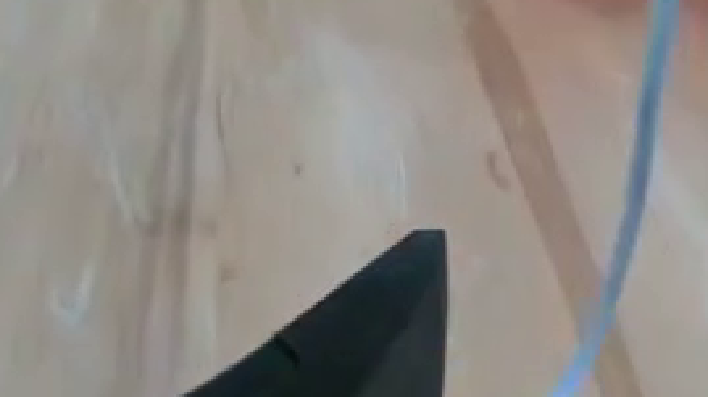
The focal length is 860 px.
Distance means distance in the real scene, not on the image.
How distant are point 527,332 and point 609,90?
0.354 ft

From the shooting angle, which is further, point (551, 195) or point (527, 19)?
point (527, 19)

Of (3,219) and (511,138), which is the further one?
(511,138)

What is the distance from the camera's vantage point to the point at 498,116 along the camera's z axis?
0.890 ft

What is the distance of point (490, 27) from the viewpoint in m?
0.31

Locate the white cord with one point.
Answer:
(648, 74)

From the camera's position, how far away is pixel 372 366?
7.0 cm

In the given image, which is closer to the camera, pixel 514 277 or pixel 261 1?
pixel 514 277

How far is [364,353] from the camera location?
0.238ft

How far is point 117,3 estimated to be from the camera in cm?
31.2

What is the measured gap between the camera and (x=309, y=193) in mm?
247

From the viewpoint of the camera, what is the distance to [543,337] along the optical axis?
0.21 meters

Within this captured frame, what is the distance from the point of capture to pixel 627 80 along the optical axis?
0.29m

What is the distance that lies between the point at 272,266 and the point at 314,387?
6.36 inches

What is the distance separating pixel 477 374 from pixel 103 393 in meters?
0.08

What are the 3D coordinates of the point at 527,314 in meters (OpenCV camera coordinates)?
(0.044, 0.029, 0.216)

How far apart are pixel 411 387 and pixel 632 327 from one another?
5.79 inches

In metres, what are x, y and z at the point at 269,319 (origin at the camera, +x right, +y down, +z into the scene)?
(-0.019, 0.029, 0.217)
